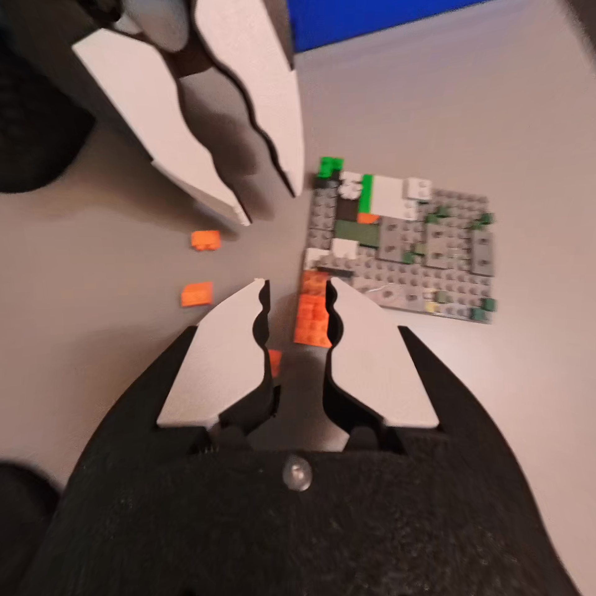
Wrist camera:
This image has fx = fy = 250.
In this image, the depth of pixel (356,338) is roughly 0.09 m.
The distance from the camera to pixel (526,34) is 0.23 m.
Measured from the camera, the farther of pixel (51,395) and pixel (545,255) is pixel (545,255).
From pixel (343,100) to pixel (24,445) it is 0.32 m.
Pixel (565,209) sits 0.19 m from the camera.
